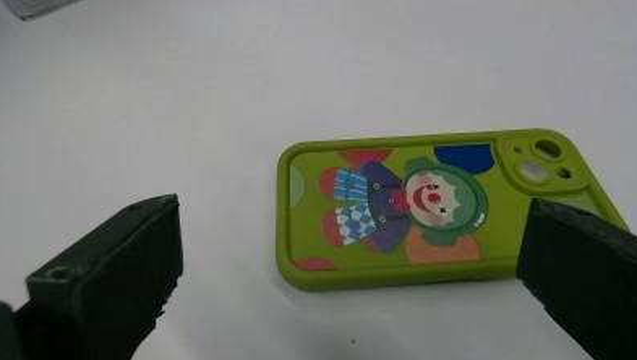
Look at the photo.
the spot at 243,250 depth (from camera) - 16.3 cm
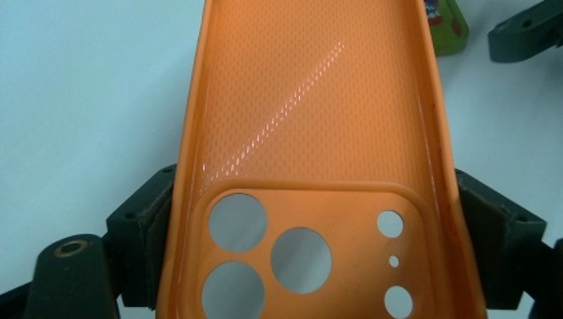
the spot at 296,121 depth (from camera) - 8.4 cm
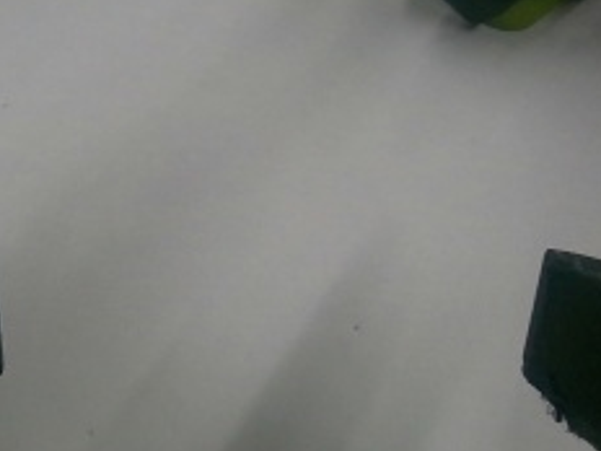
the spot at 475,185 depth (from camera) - 19.2 cm
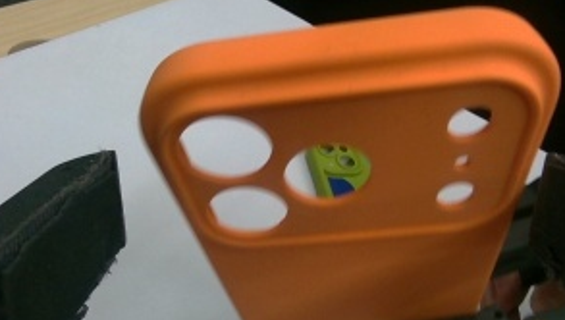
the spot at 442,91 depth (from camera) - 7.4 cm
